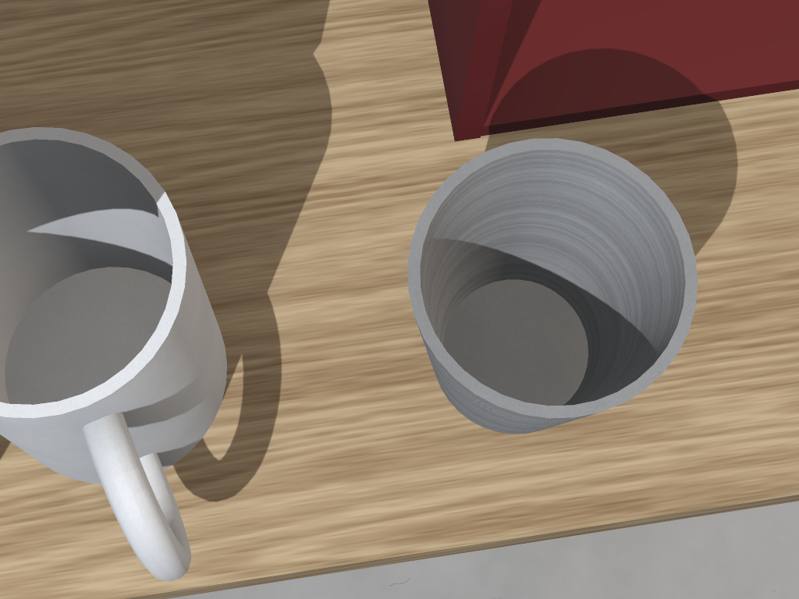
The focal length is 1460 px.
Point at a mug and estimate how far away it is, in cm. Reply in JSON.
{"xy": [96, 322], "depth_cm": 43.0}
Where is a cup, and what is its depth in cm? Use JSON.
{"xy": [549, 284], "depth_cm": 43.5}
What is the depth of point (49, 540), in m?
0.418
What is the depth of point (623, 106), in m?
0.449
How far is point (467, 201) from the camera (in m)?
0.372
